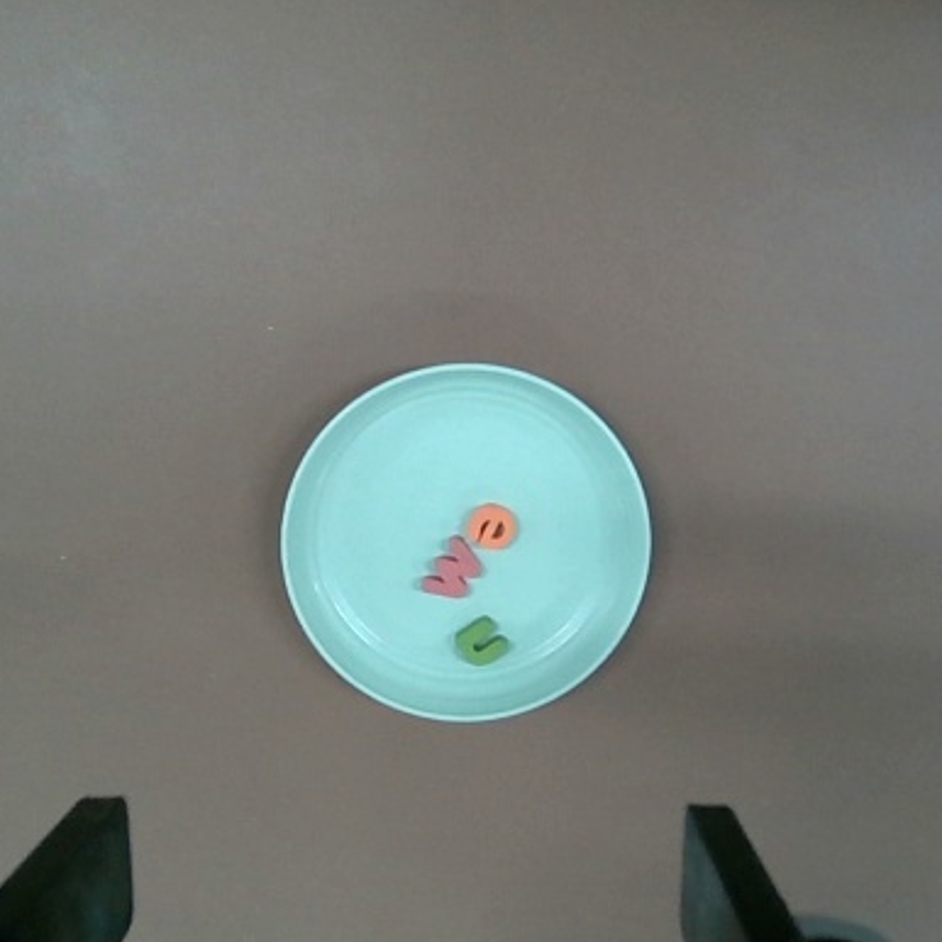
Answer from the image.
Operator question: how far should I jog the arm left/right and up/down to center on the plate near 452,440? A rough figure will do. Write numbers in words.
zero centimetres right, four centimetres up
